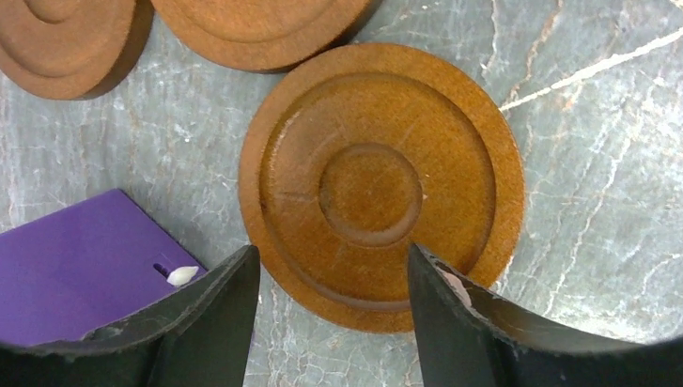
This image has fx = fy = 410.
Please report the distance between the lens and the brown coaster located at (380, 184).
Somewhere near 15.5 centimeters.
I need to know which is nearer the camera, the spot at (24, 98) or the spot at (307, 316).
The spot at (307, 316).
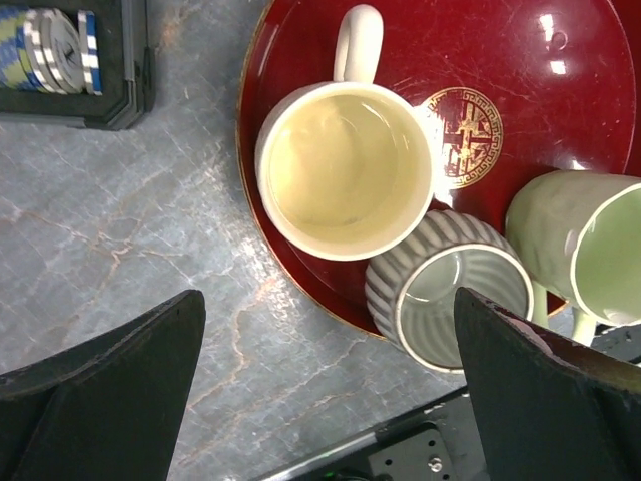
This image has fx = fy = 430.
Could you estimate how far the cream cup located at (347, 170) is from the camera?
The cream cup located at (347, 170) sits about 29.7 centimeters away.
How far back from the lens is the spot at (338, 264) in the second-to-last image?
Roughly 16.3 centimeters from the viewpoint.
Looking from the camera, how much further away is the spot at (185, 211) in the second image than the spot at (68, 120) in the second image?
About 7.1 centimeters.
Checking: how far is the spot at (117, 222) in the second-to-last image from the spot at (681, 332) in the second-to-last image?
Roughly 22.7 centimeters.
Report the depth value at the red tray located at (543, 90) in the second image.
Looks like 30.3 centimeters.
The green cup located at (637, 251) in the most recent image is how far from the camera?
27.8 centimeters or so.
